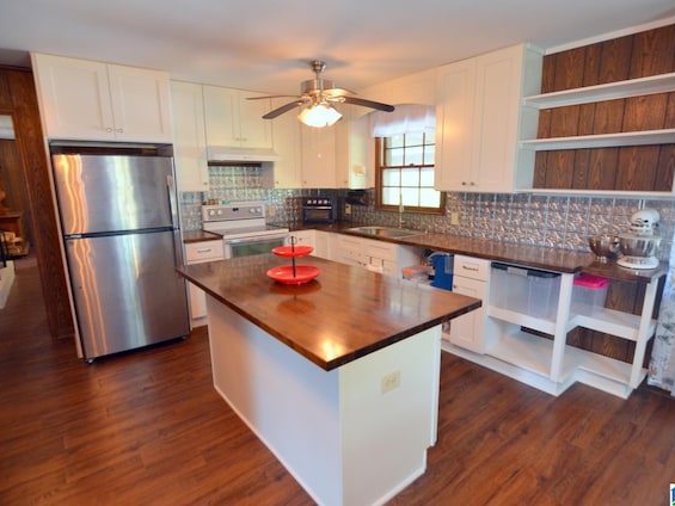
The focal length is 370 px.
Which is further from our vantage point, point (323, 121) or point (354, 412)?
point (323, 121)

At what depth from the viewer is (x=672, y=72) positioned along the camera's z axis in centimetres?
223

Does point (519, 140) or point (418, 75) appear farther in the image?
point (418, 75)

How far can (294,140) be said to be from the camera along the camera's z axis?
4363 mm

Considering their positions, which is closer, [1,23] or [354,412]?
[354,412]

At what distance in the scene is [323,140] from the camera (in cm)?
431

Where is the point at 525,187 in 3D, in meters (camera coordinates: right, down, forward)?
(1.47, -0.51, 2.88)

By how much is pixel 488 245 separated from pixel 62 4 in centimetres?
311

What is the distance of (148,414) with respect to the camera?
2.41m

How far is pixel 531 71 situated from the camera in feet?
8.85

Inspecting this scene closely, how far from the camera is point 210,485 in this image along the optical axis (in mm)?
1838

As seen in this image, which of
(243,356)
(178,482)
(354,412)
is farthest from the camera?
(243,356)

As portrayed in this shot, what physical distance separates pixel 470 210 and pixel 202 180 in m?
2.62

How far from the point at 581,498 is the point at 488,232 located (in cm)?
208

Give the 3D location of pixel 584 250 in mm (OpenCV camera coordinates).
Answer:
(1824, -22, 2704)

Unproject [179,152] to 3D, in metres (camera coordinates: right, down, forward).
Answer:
(-1.53, -0.98, 3.64)

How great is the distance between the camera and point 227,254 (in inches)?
144

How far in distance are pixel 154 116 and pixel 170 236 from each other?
3.36 ft

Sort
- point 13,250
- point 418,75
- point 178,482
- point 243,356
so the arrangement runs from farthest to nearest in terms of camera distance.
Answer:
point 13,250
point 418,75
point 243,356
point 178,482

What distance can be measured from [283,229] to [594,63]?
9.78ft

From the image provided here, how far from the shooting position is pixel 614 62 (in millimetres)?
2447

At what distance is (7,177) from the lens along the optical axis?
7986 mm

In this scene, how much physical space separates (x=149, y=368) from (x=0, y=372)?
116 cm
